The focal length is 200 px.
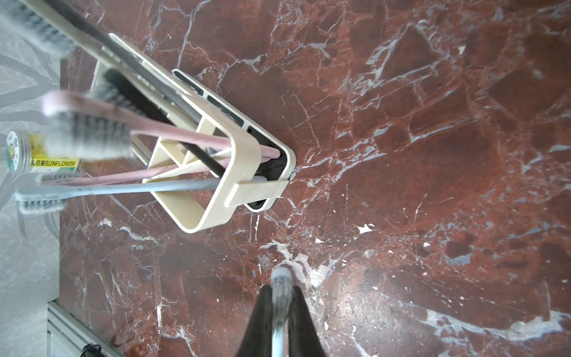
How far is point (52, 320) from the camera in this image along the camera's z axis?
533 mm

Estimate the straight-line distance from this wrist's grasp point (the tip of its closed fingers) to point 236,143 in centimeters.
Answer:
8.7

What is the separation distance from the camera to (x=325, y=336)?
0.731ft

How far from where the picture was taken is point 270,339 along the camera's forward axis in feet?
0.224

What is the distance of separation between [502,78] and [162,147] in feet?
0.902

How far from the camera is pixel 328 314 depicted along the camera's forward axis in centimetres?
22.1

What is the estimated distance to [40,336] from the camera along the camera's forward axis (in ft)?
1.771

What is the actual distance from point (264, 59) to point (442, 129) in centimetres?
20.2

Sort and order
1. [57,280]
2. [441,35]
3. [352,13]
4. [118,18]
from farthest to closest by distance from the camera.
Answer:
[57,280]
[118,18]
[352,13]
[441,35]

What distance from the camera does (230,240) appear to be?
0.277 m

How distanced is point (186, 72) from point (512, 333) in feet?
1.463

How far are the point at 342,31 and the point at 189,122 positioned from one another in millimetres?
178

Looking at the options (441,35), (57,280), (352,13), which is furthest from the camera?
(57,280)

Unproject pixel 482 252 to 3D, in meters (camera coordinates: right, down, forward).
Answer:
(0.169, 0.056, 0.166)

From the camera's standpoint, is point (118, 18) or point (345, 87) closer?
point (345, 87)

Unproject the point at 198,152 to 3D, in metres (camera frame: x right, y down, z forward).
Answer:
(-0.049, -0.015, 0.122)

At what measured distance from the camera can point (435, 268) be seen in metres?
0.179

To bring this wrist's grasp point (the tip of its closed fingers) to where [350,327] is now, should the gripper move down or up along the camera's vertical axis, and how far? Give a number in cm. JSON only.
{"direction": "down", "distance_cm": 9.5}

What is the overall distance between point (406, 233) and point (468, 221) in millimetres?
46

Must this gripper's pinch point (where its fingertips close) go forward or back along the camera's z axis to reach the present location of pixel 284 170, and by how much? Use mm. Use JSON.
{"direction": "forward", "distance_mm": 123}

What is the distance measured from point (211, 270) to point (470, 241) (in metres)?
0.296

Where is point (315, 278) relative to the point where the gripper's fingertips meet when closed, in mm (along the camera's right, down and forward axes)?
(41, 53, 132)

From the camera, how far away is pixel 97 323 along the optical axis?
1.432 ft

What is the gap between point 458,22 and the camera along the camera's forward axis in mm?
169

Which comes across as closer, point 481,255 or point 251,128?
point 481,255

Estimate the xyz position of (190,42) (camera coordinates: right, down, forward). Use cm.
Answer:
(-13.2, -19.2, 30.1)

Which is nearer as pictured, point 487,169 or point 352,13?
point 487,169
